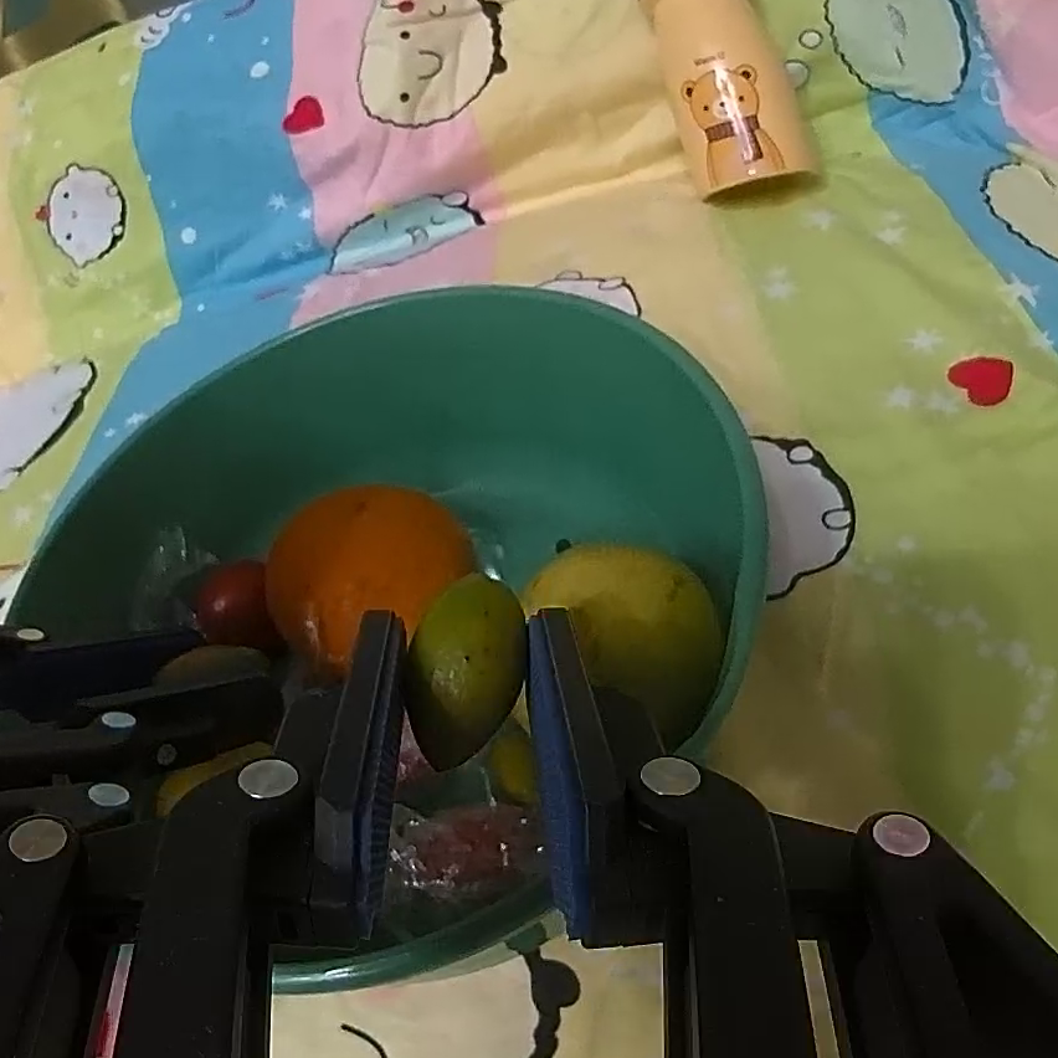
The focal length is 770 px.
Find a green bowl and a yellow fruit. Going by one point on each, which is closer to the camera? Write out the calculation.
Green bowl: at (548, 417), depth: about 23.7 cm
Yellow fruit: at (466, 658), depth: about 11.2 cm
Depths: 11.2 < 23.7
Closer: yellow fruit
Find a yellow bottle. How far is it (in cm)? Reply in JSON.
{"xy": [734, 109], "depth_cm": 34.1}
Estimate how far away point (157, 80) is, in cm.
46.4
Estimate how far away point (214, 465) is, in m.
0.256
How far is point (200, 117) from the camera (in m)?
0.459
